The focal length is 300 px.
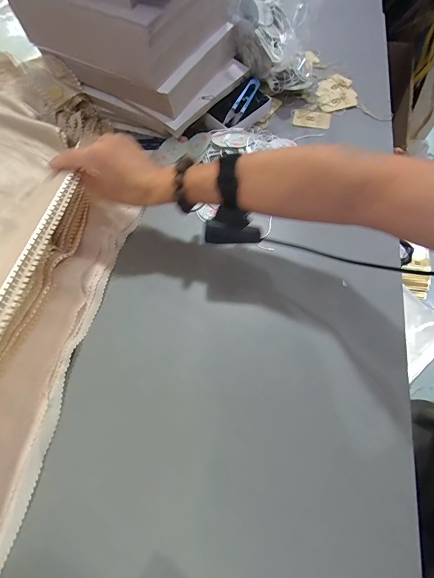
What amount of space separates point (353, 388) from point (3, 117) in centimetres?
68.5

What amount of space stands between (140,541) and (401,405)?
330mm

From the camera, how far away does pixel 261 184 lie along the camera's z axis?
1.067 ft

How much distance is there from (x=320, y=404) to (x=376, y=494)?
4.26 inches

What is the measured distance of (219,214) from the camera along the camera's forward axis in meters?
0.359

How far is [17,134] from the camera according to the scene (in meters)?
0.503

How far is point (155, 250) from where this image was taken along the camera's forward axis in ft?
1.462

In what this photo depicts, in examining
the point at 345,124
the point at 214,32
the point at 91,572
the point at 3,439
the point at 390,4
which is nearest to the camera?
the point at 91,572

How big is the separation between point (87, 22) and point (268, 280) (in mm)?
440

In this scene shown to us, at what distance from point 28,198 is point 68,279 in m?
0.143

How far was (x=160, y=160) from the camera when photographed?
1.722 feet

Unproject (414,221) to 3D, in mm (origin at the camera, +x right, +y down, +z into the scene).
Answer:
(168, -58, 258)

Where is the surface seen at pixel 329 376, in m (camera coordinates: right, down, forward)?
(0.144, 0.112, 0.386)

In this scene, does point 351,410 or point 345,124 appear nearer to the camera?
point 351,410

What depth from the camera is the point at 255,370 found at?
0.418 meters

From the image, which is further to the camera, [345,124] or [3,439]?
[345,124]

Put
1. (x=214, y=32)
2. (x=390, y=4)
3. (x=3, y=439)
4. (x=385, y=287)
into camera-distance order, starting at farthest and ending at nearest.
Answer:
(x=390, y=4) > (x=214, y=32) > (x=385, y=287) > (x=3, y=439)

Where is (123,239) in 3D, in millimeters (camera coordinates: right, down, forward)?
(-143, -77, 466)

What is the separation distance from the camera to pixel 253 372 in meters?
0.418

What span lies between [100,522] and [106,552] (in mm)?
27

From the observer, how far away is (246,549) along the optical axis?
0.342 metres

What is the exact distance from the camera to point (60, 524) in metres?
0.328

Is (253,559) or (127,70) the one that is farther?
(127,70)
